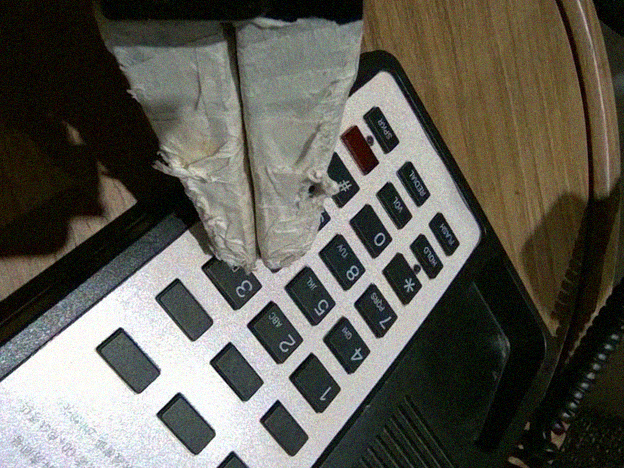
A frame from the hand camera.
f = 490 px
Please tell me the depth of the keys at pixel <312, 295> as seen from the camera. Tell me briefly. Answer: 0.140 meters.
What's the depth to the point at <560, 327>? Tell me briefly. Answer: The point at <560, 327> sits about 0.256 meters away.
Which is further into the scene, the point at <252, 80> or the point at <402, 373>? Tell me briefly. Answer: Probably the point at <402, 373>.
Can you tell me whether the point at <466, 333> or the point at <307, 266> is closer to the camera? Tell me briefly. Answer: It looks like the point at <307, 266> is nearer.
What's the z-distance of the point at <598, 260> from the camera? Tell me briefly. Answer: Its depth is about 0.266 meters.
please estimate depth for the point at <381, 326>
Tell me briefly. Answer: 0.153 meters.
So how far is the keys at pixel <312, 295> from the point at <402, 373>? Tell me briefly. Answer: I'd say 0.044 meters.
